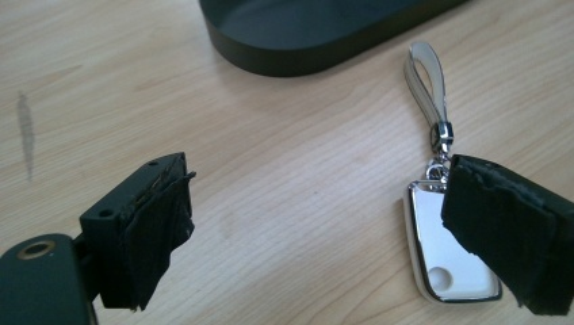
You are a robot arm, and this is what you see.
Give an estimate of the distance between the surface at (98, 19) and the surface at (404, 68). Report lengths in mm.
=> 292
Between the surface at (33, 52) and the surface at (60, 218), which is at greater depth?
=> surface at (33, 52)
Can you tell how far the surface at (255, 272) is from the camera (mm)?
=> 174
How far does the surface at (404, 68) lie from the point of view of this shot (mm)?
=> 241
